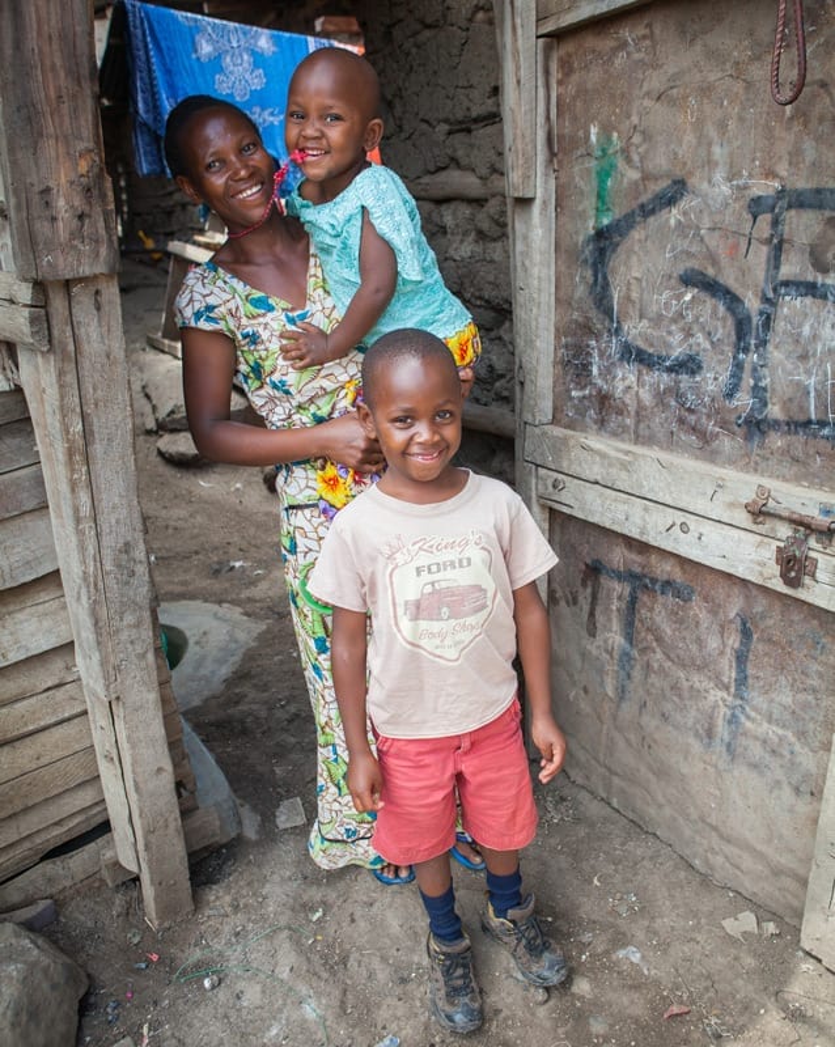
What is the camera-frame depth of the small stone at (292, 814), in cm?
265.5
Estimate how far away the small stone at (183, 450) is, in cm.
602.0
